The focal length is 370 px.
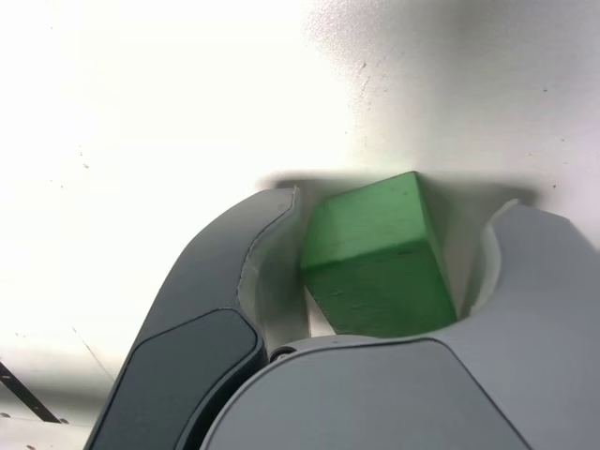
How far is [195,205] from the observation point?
0.156m

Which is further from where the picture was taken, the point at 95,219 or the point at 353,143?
the point at 95,219

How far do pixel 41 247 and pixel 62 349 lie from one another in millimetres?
96

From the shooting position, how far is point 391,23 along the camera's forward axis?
0.346 feet

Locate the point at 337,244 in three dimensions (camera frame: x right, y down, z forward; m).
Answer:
(0.013, 0.006, 0.114)

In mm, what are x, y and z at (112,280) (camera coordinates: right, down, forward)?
(-99, 30, 195)

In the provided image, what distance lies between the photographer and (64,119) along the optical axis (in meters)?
0.143

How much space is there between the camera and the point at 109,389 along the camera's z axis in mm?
268

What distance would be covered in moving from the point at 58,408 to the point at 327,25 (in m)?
0.357

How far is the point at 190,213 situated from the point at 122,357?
0.461 ft

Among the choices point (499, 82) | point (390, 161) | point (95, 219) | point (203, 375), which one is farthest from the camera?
point (95, 219)

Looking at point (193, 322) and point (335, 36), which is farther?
point (335, 36)

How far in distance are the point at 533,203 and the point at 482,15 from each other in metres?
0.067

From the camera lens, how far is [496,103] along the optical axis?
0.369ft

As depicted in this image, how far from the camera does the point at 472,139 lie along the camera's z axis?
120mm

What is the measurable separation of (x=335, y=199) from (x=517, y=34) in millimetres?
73

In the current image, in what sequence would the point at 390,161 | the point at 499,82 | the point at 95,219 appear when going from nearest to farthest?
1. the point at 499,82
2. the point at 390,161
3. the point at 95,219

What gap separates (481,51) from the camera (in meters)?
0.105

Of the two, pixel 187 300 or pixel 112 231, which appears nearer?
pixel 187 300

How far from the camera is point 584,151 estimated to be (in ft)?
0.381

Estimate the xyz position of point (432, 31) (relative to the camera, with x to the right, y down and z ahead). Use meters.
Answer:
(0.039, -0.056, 0.105)

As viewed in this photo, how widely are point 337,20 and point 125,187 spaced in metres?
0.109

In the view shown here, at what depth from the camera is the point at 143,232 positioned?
0.560 ft
